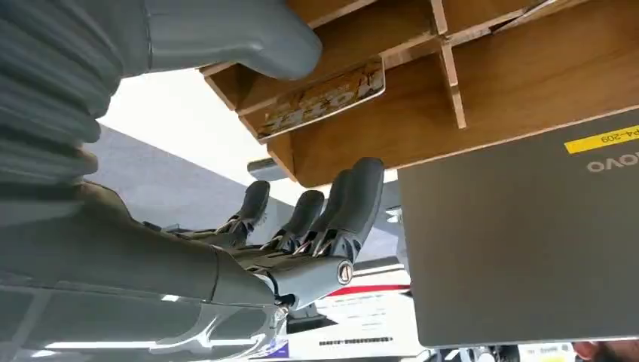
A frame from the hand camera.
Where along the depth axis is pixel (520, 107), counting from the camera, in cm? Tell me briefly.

In this image, the depth of pixel (520, 107) is roughly 15.9 cm.

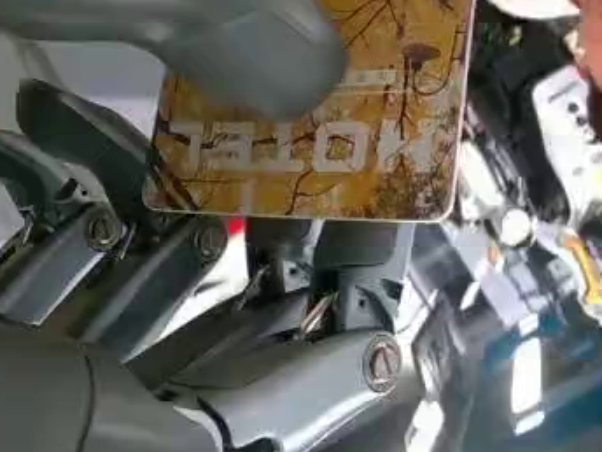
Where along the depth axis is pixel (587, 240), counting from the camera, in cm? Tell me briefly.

In this image, the depth of pixel (587, 240) is roughly 207.8 cm.

